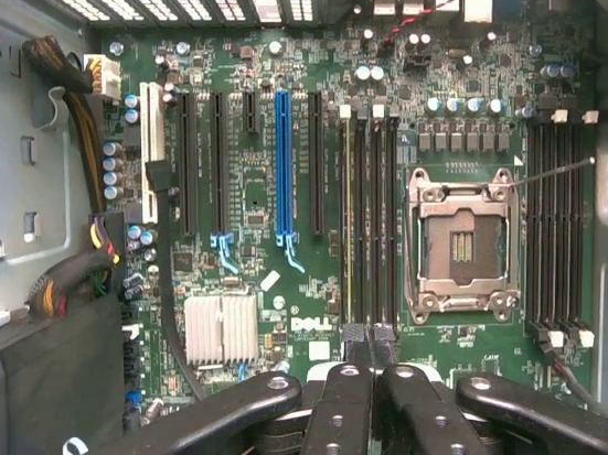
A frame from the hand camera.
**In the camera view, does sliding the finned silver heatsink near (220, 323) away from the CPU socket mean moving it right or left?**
left

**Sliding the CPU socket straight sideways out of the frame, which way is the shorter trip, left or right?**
right

